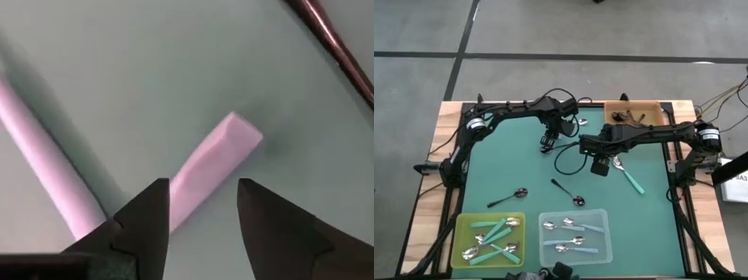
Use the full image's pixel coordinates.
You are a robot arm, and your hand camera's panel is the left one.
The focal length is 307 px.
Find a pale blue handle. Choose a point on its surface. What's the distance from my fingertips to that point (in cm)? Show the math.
Where the fingertips would meet: pixel (204, 191), depth: about 11.0 cm
Pale blue handle: pixel (43, 159), depth: about 12.7 cm
Ahead = object depth - fingertip depth = 12.7 - 11.0 = 1.7 cm
Right of the fingertips: about -6.5 cm
Down from the fingertips: about -1.0 cm
Straight-line distance = sqrt(ahead^2 + right^2 + down^2) = sqrt(1.7^2 + (-6.5)^2 + (-1.0)^2) = 6.8 cm
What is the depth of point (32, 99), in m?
0.124
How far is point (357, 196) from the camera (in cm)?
11.4
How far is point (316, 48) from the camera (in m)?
0.101
